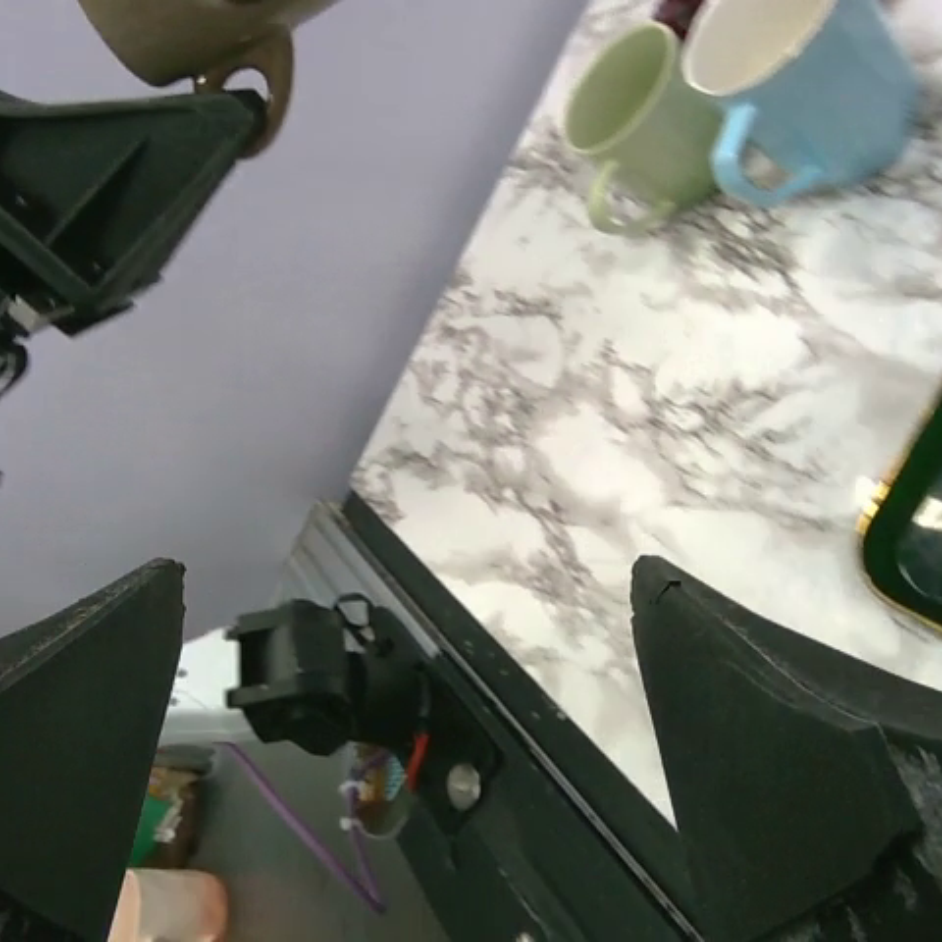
- If this image were shown on a transparent display and viewed from its front, is the blue mug at (813, 83) to the right or left of the pale green ceramic mug at (638, 122)?
- right
- Reading the camera's view from left to right, is the gripper reached after the pale green ceramic mug at (638, 122)?
- no
- Swiping the blue mug at (813, 83) away from the gripper: right or left, from the camera's view?
- right
